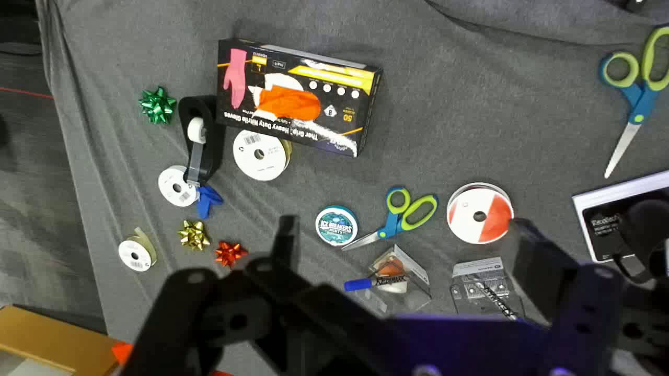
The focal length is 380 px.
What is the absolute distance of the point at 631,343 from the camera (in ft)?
0.376

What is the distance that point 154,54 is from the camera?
706 mm

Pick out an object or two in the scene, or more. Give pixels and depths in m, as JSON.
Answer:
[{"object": "mug", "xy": [648, 224], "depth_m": 0.513}]

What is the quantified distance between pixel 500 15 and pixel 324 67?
0.255 meters

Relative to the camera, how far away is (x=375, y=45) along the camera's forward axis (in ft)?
1.948

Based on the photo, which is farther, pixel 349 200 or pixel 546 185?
pixel 349 200

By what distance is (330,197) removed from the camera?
72.5 centimetres

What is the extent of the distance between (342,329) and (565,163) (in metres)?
0.622

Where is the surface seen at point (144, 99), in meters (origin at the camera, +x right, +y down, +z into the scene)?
(-0.368, -0.174, 0.740)

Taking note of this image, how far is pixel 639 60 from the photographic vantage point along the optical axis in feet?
1.666

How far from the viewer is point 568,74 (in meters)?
0.539

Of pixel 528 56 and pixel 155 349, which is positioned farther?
pixel 528 56

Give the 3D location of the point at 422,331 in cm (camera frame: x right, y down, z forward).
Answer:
(2.1, 3.4, 9.1)

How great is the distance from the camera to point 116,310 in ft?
3.481

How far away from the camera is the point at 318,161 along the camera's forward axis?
70.2 cm

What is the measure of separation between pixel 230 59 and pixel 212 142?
0.163m

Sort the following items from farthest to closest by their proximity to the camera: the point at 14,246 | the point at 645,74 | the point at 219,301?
the point at 14,246, the point at 645,74, the point at 219,301

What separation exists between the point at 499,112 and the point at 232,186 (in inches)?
20.05
